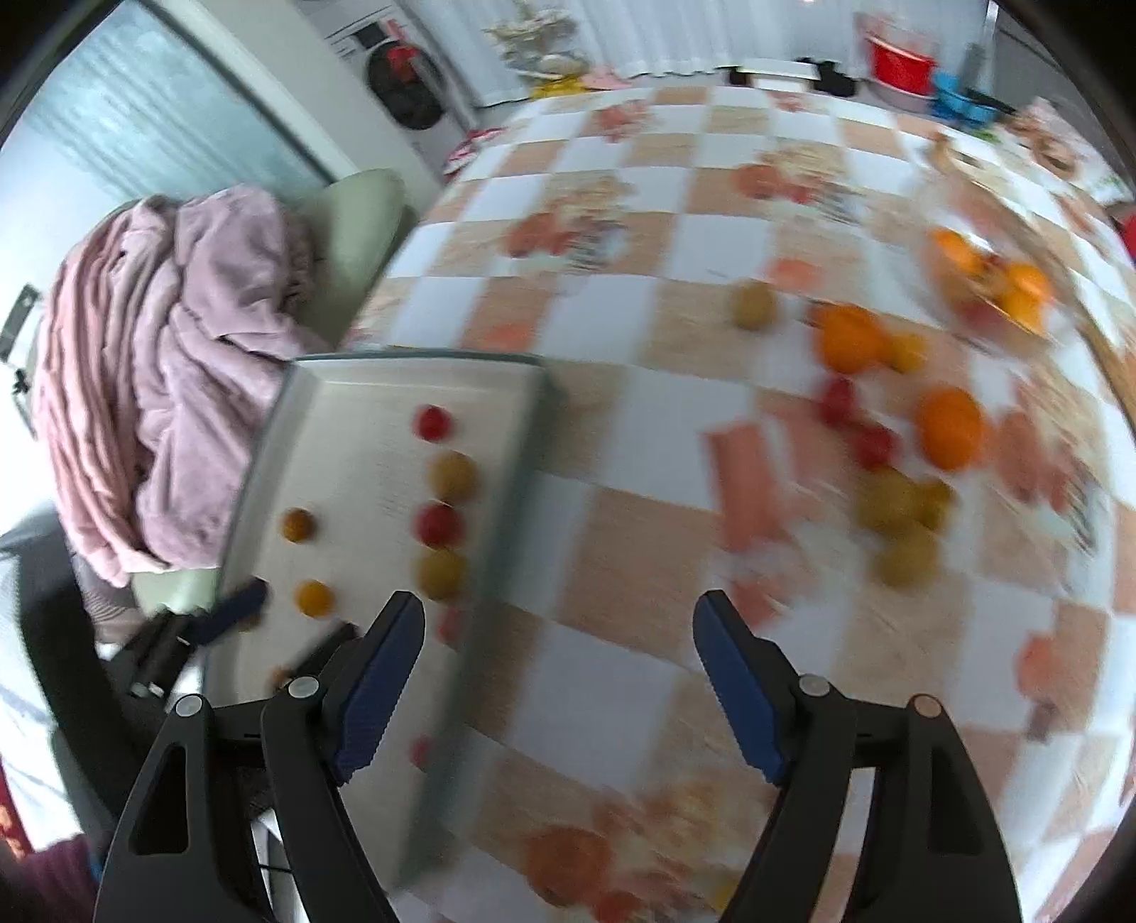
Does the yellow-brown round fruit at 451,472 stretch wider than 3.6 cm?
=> no
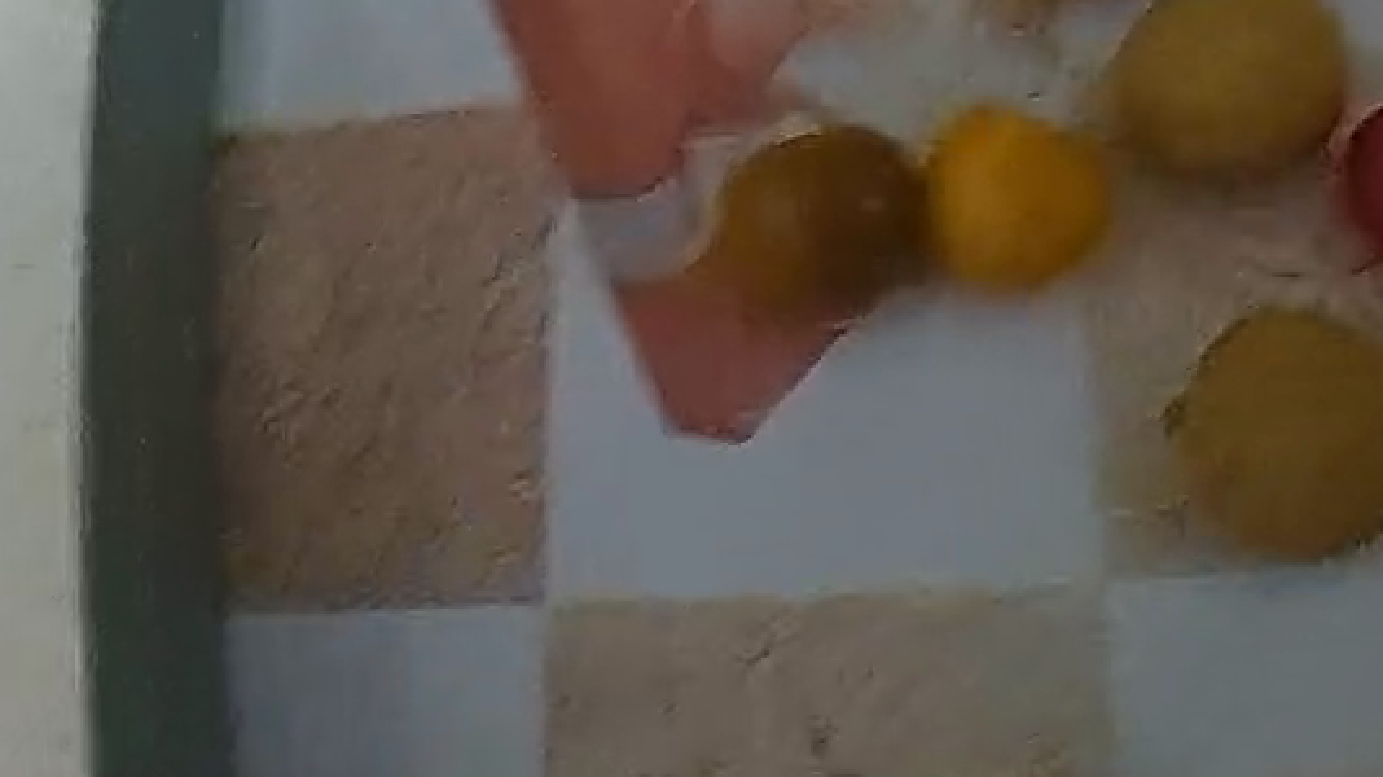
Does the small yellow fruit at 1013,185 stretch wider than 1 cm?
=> yes
